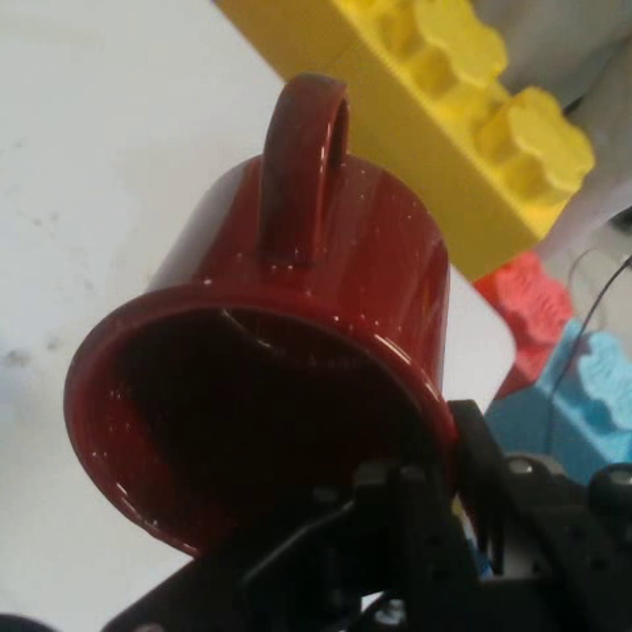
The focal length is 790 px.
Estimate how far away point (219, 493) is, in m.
0.209
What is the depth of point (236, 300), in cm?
14.6
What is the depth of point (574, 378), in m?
1.147
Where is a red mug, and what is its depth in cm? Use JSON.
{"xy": [273, 365], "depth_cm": 23.5}
